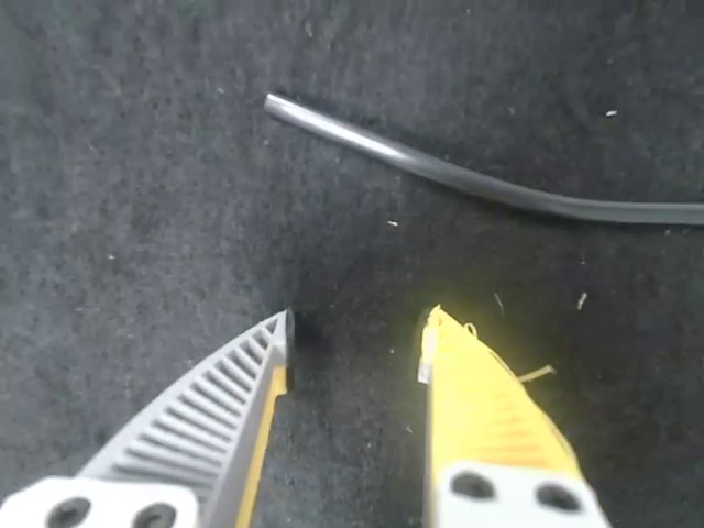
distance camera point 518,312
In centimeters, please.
13 cm.
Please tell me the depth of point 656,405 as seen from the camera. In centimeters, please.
14 cm.
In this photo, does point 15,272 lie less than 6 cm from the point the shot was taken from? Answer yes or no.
No.
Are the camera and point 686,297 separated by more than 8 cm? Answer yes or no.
Yes.
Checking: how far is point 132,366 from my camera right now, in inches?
6 in.
